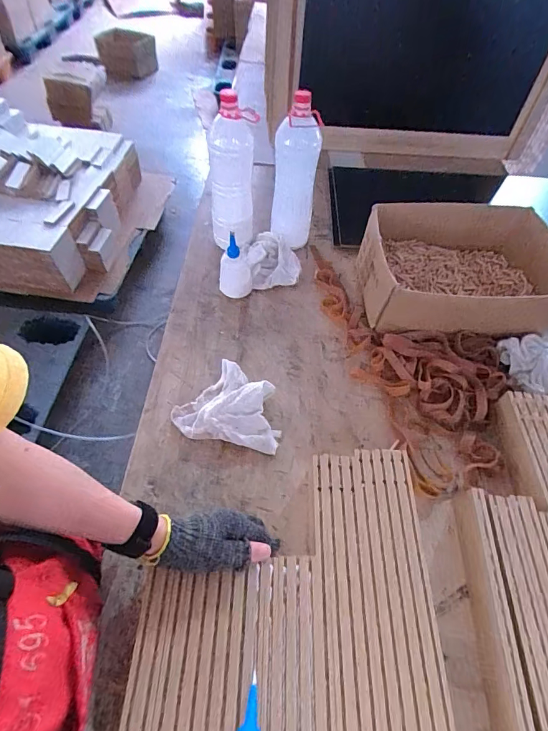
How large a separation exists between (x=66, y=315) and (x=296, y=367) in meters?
1.282

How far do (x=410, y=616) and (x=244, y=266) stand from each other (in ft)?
2.015

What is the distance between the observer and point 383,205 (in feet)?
2.661

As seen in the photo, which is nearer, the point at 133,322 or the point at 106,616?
the point at 106,616

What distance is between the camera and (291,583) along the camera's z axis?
1.563 ft

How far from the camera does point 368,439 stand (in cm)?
65.3

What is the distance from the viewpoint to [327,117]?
3.713 feet

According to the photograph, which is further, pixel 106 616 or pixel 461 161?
pixel 461 161

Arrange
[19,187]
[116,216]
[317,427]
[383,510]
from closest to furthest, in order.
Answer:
[383,510] → [317,427] → [19,187] → [116,216]

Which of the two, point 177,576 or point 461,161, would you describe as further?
point 461,161

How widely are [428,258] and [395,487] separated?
20.32 inches

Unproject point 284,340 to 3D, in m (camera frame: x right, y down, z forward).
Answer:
(0.021, -0.050, 0.770)

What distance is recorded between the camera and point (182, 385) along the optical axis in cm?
69.9

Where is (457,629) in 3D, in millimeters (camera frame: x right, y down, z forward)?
(240, 346, 511)

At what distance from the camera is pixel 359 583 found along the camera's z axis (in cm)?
48.3

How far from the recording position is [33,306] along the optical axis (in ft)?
5.515

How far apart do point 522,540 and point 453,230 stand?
2.023 feet

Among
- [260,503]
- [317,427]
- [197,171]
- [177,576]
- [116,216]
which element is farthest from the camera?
[197,171]

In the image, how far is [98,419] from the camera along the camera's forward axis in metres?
1.570

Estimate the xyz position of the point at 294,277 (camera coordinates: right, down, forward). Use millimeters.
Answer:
(44, -192, 851)

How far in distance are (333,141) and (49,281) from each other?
126.5 cm

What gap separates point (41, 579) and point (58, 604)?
2.8cm

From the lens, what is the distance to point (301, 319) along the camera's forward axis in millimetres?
803
